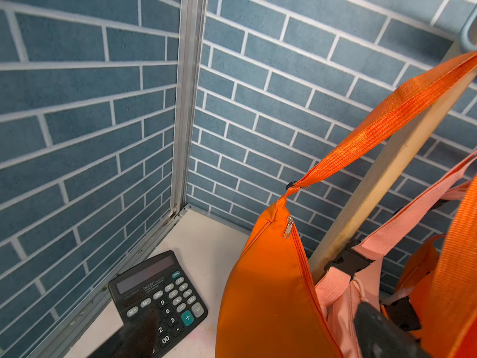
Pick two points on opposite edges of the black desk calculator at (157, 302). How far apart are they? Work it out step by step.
True span ≈ 15.0 cm
Edge pixels: (136, 265), (180, 340)
Span in pixels = √((180 − 136)² + (340 − 265)²) = 87 px
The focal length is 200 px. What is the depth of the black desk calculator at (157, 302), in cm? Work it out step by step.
Distance = focal length × true span ÷ span in pixels = 200 × 15.0 ÷ 87 = 34.5 cm
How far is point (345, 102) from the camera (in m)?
0.387
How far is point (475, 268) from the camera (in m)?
0.129
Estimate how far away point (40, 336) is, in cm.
31.6
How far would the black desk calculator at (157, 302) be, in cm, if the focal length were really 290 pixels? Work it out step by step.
Distance = focal length × true span ÷ span in pixels = 290 × 15.0 ÷ 87 = 50.0 cm
